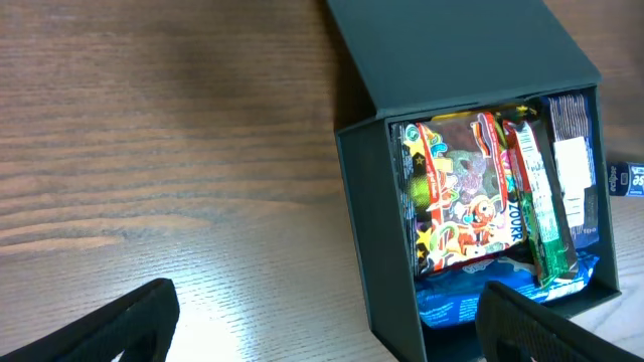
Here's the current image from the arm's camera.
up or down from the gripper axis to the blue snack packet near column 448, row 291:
Down
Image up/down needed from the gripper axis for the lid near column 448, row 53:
Up
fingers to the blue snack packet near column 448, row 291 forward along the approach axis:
11.0 centimeters
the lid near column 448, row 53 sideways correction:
9.0 centimeters right
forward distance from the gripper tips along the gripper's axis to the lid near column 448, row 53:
18.1 centimeters
